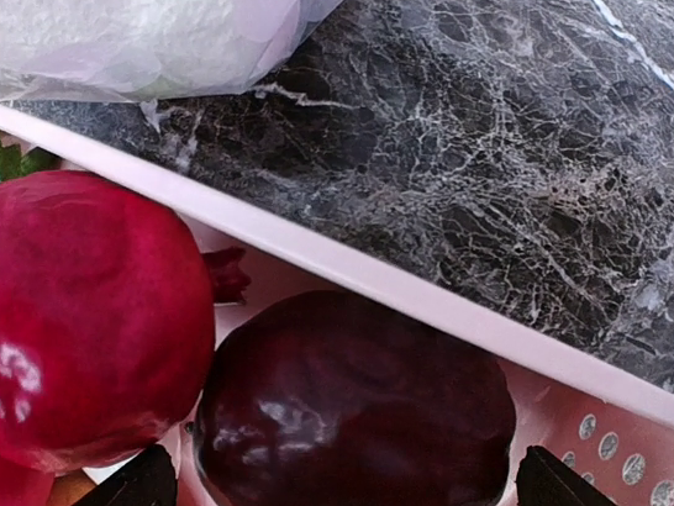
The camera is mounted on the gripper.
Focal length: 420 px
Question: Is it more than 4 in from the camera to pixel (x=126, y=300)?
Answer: No.

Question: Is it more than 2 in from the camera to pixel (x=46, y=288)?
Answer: Yes.

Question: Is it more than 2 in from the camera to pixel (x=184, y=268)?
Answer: Yes.

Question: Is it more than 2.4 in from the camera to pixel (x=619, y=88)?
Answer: Yes.

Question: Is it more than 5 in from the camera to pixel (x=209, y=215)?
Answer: No.

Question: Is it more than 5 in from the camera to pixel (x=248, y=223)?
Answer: No.

